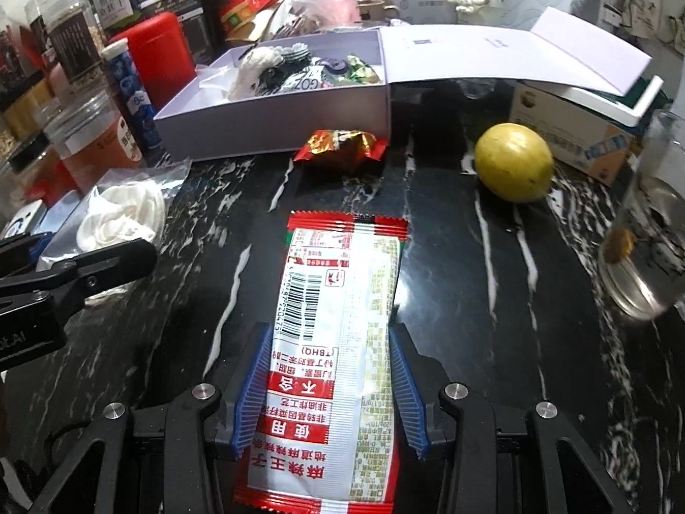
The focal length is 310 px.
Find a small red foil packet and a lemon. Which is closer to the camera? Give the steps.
Small red foil packet: at (335, 149), depth ≈ 22.0 cm
Lemon: at (513, 158), depth ≈ 16.7 cm
Comparison: 16.7 < 22.0
Closer: lemon
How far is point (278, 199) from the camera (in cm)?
23.4
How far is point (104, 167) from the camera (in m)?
0.243
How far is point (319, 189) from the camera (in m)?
0.235
